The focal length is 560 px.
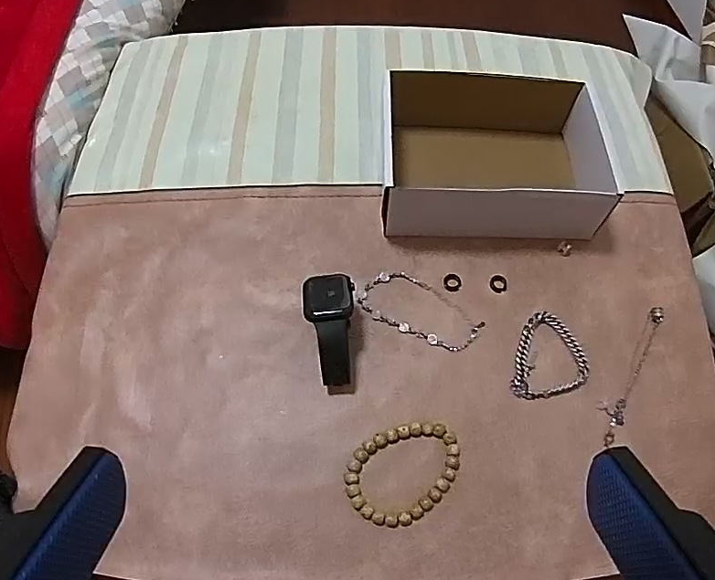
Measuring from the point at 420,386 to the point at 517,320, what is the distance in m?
0.093

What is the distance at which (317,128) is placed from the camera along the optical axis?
1.626 feet

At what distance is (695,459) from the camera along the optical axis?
1.212 ft

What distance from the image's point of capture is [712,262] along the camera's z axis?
0.796 metres

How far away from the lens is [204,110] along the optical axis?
0.506 metres

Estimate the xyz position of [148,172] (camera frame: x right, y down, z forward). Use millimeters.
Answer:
(-189, -107, 477)

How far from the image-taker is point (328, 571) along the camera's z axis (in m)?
0.344

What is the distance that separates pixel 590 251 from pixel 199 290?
32.2cm

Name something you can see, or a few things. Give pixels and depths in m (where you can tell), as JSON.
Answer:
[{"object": "black watch", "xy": [329, 325], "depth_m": 0.373}, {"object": "thin chain", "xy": [421, 313]}, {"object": "thick silver bracelet", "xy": [547, 355]}, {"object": "worktop", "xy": [186, 360], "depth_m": 0.406}, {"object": "necklace", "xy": [634, 374]}, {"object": "open cardboard box", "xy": [495, 202], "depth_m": 0.403}]

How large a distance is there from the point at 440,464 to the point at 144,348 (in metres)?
0.236

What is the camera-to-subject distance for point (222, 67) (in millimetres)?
531

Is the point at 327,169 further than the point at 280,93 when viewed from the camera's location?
No

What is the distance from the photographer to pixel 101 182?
1.548 ft

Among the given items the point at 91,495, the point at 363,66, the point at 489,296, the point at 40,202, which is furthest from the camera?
the point at 363,66

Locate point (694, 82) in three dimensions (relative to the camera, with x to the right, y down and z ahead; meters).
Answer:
(0.598, -0.366, 0.815)

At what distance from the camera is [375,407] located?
392mm

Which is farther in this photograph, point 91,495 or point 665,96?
point 665,96

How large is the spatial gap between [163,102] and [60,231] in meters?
0.164
